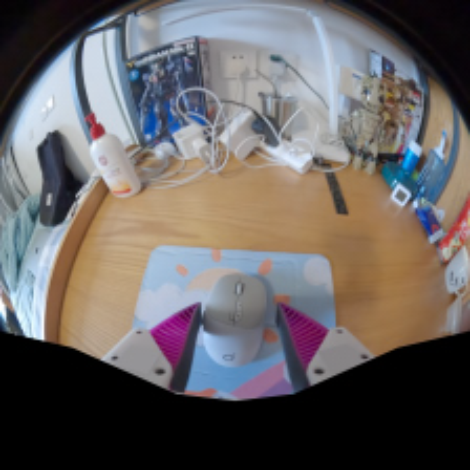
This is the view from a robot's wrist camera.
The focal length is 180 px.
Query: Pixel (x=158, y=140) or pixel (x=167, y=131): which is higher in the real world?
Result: pixel (x=167, y=131)
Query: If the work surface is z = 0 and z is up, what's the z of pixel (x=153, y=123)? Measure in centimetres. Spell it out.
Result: eight centimetres
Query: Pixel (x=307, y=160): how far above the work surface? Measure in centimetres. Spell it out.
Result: four centimetres
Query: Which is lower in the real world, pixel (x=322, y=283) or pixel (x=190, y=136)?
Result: pixel (x=322, y=283)
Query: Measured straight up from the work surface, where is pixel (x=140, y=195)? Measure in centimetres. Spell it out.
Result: zero centimetres
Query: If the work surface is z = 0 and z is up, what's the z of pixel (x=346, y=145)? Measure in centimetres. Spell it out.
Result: three centimetres
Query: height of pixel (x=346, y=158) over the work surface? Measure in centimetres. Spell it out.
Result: two centimetres
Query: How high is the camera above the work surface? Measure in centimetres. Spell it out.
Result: twenty-two centimetres
